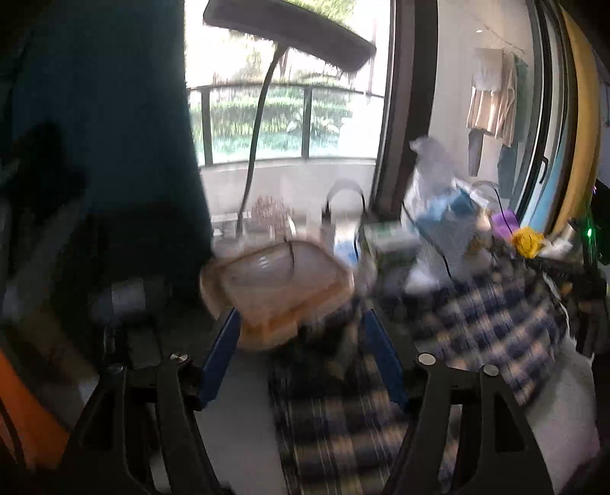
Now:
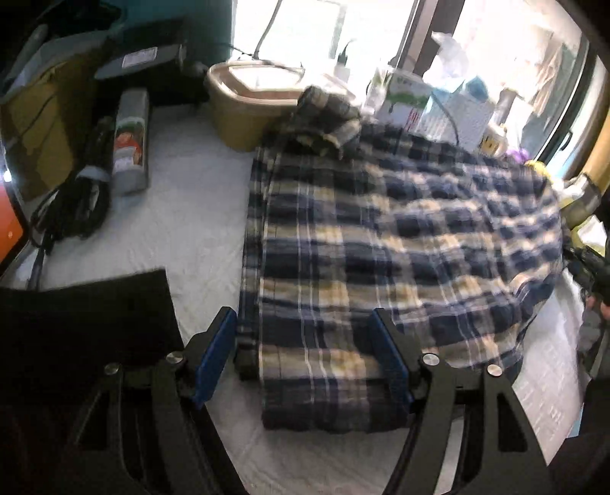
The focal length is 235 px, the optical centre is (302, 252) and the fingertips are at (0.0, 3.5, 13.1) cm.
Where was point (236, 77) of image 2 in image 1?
[230, 297]
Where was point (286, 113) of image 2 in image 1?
[289, 339]
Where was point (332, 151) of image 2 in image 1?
[336, 376]
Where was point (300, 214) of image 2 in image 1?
[318, 434]
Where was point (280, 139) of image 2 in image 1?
[288, 362]
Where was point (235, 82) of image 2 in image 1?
[229, 304]
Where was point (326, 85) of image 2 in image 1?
[319, 270]
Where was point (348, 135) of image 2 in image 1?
[348, 352]
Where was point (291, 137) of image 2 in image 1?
[298, 360]
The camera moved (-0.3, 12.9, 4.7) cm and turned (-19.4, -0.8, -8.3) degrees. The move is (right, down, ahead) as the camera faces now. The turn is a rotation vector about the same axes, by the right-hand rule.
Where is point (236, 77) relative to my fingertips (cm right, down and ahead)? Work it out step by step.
In image 1: (230, 297)
Lens distortion: too large to triangulate
Estimated depth ≈ 18.0 cm
Right of the camera ≈ -6.6 cm
Down from the camera ≈ -17.6 cm
Offset = (right, down, depth) - fingertips = (-6.6, -17.6, 18.0) - (0.0, 3.5, 13.1) = (-6.6, -21.1, 4.9) cm
Between the fingers? no
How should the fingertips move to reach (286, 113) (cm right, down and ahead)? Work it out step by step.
In image 1: (289, 339)
Lens distortion: too large to triangulate
Estimated depth ≈ 18.2 cm
Right of the camera ≈ -1.4 cm
Down from the camera ≈ -12.4 cm
Offset = (right, down, depth) - fingertips = (-1.4, -12.4, 18.2) - (0.0, 3.5, 13.1) = (-1.4, -15.9, 5.1) cm
Between the fingers? no
